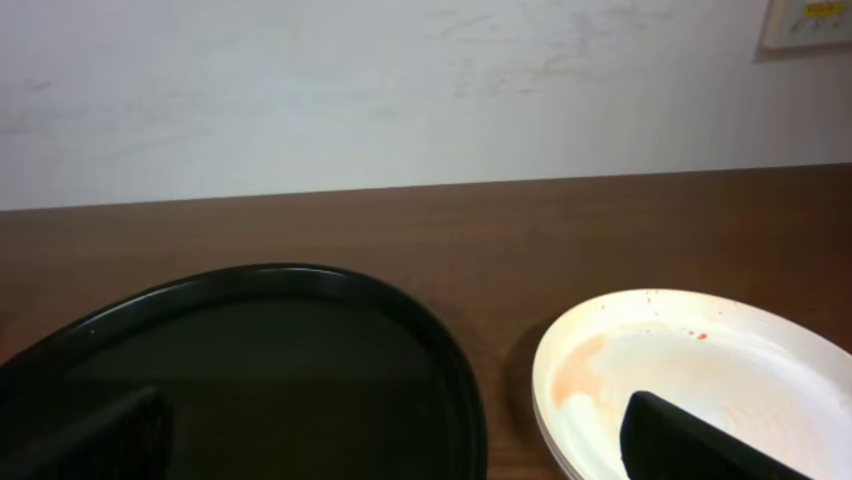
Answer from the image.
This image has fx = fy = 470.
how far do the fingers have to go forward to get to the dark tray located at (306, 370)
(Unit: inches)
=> Approximately 8.0 inches.
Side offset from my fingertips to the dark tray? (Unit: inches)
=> 2.6 inches to the left, roughly.
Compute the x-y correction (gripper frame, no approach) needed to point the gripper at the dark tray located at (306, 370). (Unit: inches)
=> Go 2.6 inches to the left and 6.3 inches down.
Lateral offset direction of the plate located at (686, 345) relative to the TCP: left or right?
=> For the plate located at (686, 345), it's right.
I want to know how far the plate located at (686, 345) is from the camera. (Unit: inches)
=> It's about 12.9 inches away.
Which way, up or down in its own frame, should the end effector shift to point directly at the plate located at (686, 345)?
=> To aim directly at the plate located at (686, 345), the end effector must shift, in its own frame, down.
